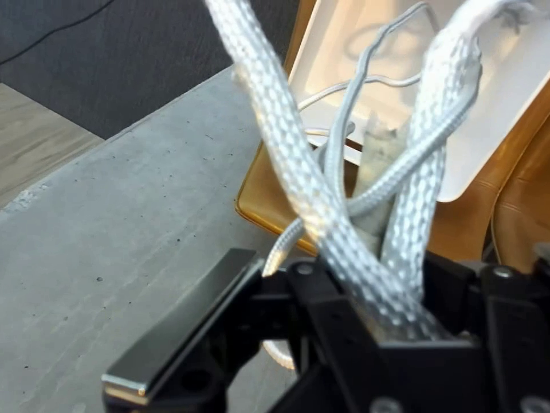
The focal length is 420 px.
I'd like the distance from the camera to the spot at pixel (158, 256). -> 67.2 cm
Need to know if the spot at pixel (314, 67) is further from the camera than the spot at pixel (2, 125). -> Nope
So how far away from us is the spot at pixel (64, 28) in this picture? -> 160.8 cm
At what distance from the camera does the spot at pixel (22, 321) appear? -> 52.2 cm
